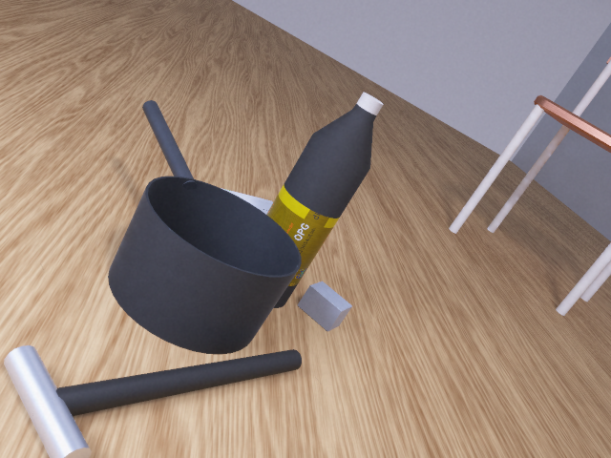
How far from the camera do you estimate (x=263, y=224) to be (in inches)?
30.90

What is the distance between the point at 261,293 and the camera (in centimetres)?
64.4

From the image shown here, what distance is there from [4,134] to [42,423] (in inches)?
21.49

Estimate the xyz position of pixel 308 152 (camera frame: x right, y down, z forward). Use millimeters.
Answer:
(4, -98, 761)

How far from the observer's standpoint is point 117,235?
77.9cm

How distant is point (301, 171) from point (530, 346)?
76.4 cm

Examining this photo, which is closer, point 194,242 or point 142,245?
point 142,245

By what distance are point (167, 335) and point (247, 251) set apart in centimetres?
19.3

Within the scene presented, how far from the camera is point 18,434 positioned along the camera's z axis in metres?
0.454

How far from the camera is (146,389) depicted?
21.03 inches

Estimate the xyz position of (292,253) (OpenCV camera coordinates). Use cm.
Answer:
(-1.6, 3.0, 74.3)

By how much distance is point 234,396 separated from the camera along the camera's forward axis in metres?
0.624

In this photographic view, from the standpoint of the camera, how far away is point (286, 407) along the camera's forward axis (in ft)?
2.144

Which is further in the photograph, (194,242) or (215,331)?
(194,242)

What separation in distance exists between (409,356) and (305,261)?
25.0 centimetres

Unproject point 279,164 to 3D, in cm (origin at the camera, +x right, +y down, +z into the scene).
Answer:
(-6.5, -15.8, 145.4)

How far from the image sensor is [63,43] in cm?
138.3

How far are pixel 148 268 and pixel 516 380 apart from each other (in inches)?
28.92

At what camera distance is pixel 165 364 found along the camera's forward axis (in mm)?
610

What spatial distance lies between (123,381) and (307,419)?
0.223 metres

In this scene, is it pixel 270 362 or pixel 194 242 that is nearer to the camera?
pixel 270 362
